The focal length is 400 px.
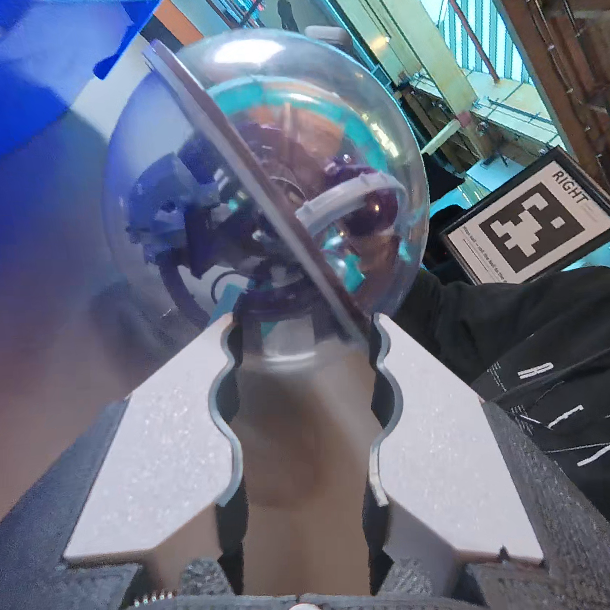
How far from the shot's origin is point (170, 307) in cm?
16.0

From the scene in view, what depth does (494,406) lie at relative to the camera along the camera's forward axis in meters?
0.090

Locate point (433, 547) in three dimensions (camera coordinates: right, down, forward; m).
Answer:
(0.021, 0.039, 0.060)

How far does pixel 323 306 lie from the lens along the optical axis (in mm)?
144

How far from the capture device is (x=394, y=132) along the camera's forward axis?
0.164m

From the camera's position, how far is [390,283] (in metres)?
0.161

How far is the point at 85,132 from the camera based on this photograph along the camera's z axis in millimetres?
315

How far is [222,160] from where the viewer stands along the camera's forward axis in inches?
5.11

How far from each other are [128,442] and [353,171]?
0.380 feet

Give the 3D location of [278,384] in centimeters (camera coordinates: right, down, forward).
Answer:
(-1.8, 5.6, 27.0)

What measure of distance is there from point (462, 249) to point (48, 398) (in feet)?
3.171

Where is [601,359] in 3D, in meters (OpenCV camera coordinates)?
(0.289, 0.055, 0.387)

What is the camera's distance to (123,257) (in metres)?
0.162

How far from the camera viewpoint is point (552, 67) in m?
5.269
